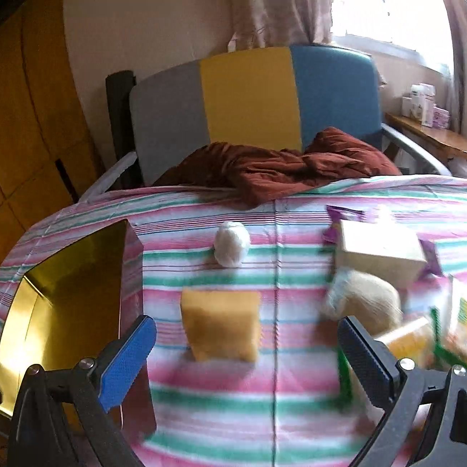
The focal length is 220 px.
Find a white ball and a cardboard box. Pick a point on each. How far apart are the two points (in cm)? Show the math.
White ball: at (232, 242), depth ≈ 24.9 cm
Cardboard box: at (380, 251), depth ≈ 19.1 cm
Offset across the image ≈ 15.0 cm
Depth offset = 24.9 − 19.1 = 5.8 cm
Straight-line distance = √(offset across the image² + depth offset²) = √(15.0² + 5.8²) = 16.1 cm
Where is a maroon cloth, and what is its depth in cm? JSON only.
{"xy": [280, 165], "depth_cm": 35.5}
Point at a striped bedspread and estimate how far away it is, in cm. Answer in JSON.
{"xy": [276, 395], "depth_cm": 15.4}
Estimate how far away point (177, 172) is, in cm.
63.9
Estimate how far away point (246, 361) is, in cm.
18.0
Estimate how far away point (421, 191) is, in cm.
33.8
